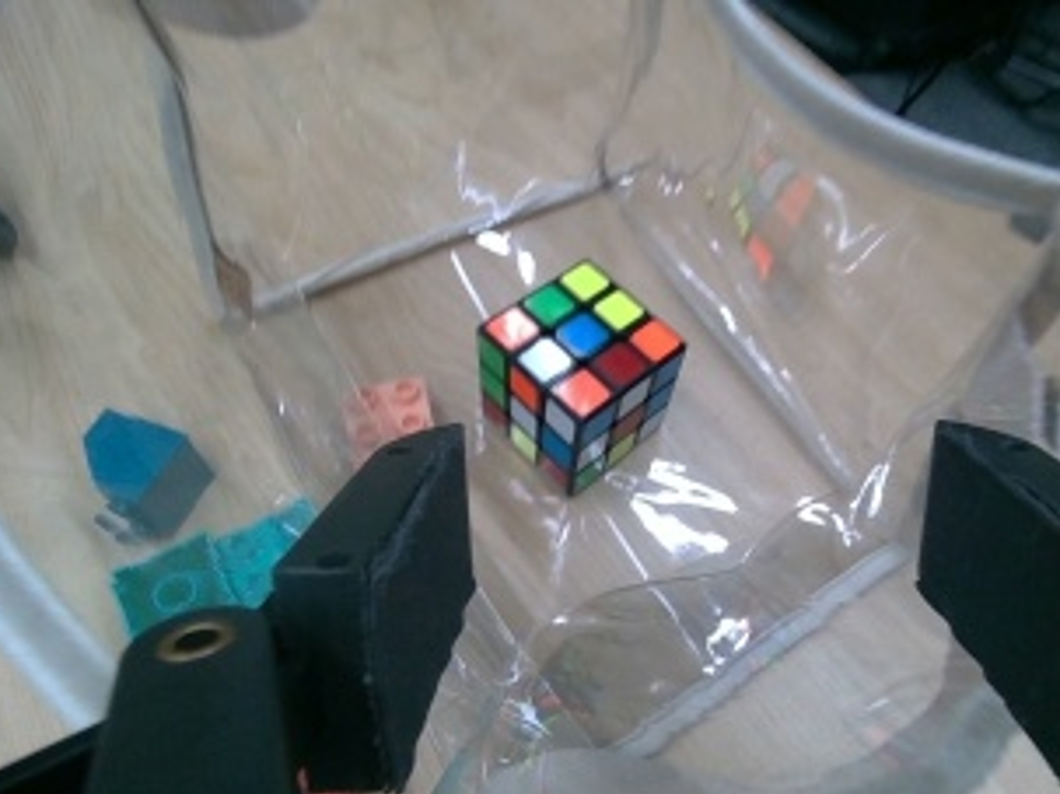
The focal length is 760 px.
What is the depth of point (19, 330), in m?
0.31
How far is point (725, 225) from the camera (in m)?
0.40
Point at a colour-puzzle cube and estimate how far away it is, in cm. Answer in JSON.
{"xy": [578, 355], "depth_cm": 27.4}
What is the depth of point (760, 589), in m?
0.30
